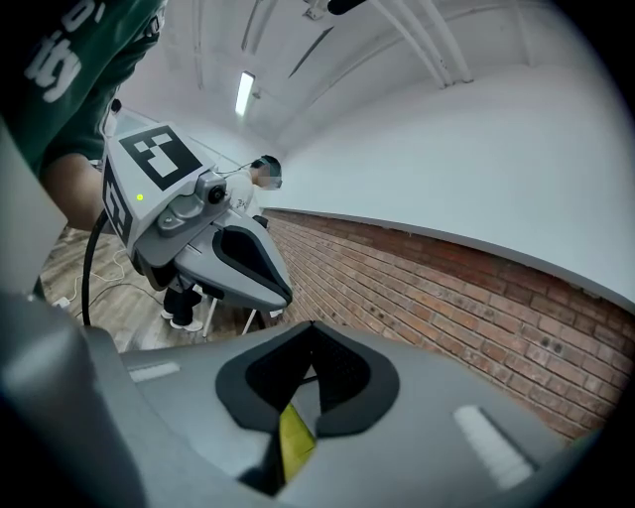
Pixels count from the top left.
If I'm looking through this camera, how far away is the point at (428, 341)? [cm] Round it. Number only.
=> 52
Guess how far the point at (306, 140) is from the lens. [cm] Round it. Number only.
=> 297
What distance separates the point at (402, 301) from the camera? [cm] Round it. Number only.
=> 70
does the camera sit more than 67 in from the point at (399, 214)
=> nope
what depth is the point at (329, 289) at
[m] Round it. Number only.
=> 1.12
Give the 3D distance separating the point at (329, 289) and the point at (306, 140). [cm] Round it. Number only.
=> 338
